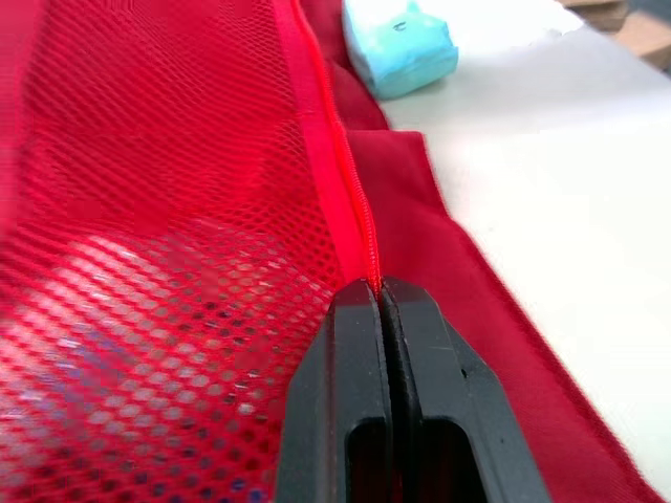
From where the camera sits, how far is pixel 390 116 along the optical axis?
0.202 meters

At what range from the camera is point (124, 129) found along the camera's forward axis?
0.147 meters

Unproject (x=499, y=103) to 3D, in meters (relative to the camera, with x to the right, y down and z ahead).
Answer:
(0.081, -0.075, 0.202)

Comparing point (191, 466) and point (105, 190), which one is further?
point (105, 190)

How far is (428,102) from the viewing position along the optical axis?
207 millimetres

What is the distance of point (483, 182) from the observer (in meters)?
0.169

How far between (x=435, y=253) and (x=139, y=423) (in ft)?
0.308

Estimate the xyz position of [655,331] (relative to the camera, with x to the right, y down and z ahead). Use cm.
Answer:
(9.7, 2.3, 12.3)

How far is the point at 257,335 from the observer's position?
0.102 metres

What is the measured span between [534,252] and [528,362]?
4.6cm

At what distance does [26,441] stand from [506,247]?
0.146 meters

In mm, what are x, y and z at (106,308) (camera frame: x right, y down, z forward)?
(-59, 14, 104)

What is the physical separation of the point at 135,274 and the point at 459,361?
0.088m

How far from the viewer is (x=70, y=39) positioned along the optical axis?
0.534 ft

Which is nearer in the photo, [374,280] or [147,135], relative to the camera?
[374,280]

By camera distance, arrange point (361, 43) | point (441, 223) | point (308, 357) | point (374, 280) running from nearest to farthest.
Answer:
point (308, 357)
point (374, 280)
point (441, 223)
point (361, 43)

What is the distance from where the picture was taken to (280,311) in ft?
0.349

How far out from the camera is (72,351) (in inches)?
3.80

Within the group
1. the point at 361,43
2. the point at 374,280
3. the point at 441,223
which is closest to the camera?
the point at 374,280

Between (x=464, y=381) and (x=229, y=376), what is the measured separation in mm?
55

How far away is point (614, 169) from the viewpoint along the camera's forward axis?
0.551 ft

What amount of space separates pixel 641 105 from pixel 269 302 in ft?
0.657
